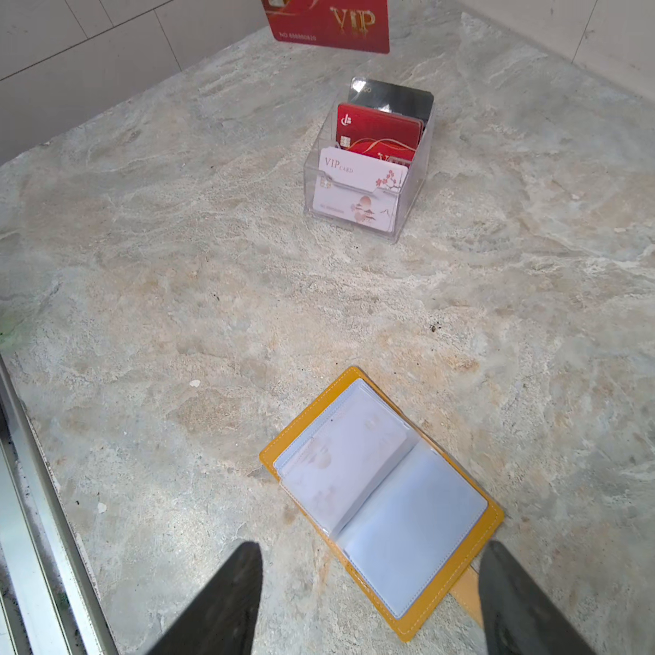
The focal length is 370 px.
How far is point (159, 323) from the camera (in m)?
0.356
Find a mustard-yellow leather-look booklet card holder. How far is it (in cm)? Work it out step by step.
Position in the image: (390, 501)
Edge pixels: (331, 549), (438, 446)
Span in the image = √((438 - 331)² + (549 - 446)²) = 149 px
Real span ≈ 10.4 cm
Distance = focal length × real span / span in the image = 370 × 10.4 / 149 = 25.8 cm
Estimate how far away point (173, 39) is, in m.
0.554
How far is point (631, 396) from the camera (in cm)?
29.9
